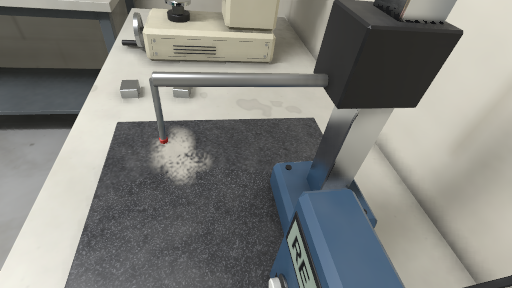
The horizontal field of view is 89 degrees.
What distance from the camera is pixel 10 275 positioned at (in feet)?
1.149

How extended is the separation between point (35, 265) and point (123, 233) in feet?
0.483

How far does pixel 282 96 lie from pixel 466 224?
0.498m

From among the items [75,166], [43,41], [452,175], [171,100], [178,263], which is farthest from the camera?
[43,41]

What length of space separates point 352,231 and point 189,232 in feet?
0.769

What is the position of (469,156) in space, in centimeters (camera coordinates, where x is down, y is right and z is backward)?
(2.0, 34.7, -42.2)

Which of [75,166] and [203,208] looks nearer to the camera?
[203,208]

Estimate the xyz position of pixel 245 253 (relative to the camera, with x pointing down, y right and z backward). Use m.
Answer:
(0.142, -0.014, -0.336)

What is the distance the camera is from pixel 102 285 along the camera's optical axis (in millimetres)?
292

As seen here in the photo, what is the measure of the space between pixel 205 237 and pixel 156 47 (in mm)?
639

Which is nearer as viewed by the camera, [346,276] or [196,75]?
[346,276]

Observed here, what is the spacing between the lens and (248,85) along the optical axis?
221 mm

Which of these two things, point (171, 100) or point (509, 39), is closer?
point (509, 39)

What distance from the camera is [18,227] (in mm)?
1264

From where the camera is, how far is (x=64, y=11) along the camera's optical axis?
3.846 ft

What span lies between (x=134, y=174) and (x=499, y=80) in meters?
0.560

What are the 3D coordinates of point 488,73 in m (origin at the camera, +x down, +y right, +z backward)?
(-0.106, 0.348, -0.389)

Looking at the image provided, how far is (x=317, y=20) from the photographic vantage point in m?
0.935

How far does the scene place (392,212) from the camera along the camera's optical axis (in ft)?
1.623

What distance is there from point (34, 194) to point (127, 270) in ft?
4.972

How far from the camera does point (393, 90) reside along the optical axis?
0.218 metres

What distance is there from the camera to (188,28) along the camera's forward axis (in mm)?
778

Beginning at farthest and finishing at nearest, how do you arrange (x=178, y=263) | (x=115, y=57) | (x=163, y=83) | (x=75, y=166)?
(x=115, y=57), (x=75, y=166), (x=178, y=263), (x=163, y=83)
